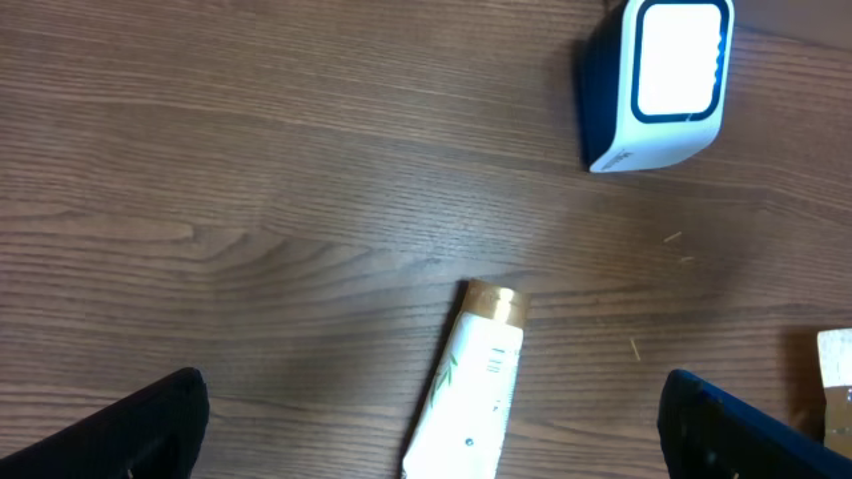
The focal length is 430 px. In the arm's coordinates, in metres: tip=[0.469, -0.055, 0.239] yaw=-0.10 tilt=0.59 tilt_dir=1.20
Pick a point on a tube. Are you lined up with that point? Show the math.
Tube: at (459, 433)
Spot straight below the gripper: (371, 316)
Offset right in the picture ≈ 0.061 m
Offset up in the picture ≈ -0.078 m
Picture right, in the arm's axes = (cos(yaw), sin(yaw)) = (cos(-0.10), sin(-0.10)) = (0.995, -0.100)
Picture up, in the arm's axes = (-sin(yaw), cos(yaw)) = (0.100, 0.995)
Move = offset right × picture right + offset up × picture up = 0.061 × (0.995, -0.100) + (-0.078) × (0.100, 0.995) = (0.053, -0.084) m
New position = tip + move = (0.469, -0.055) + (0.053, -0.084) = (0.522, -0.139) m
Distance to move = √(0.053² + (-0.084)²) = 0.099 m
Lined up (within 0.02 m)? 0.099 ≥ 0.02, so no
